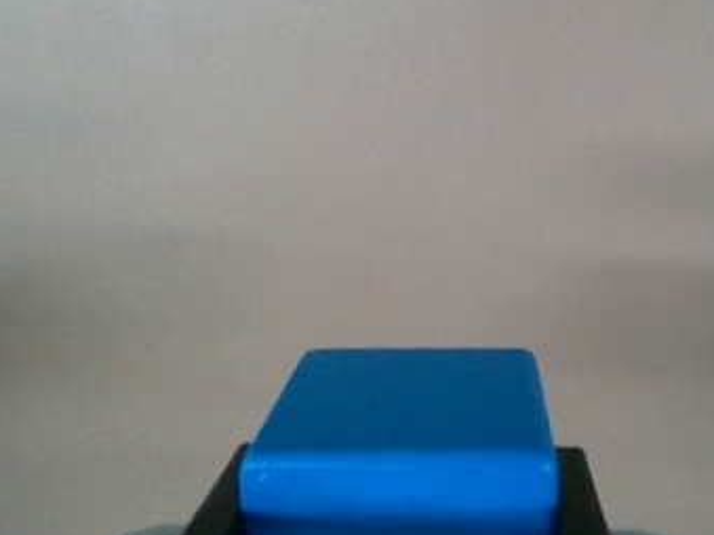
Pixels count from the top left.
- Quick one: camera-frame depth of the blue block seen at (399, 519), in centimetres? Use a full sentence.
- The distance between the lens and the blue block seen at (399, 519) is 13.1 cm.
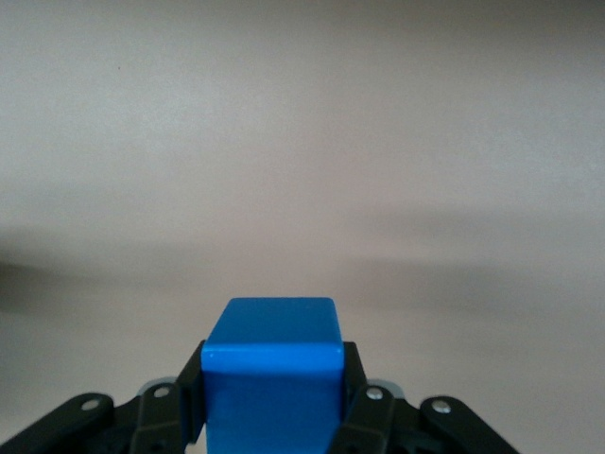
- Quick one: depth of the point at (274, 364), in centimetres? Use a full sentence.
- The distance between the lens and the point at (274, 364) is 12.8 cm.
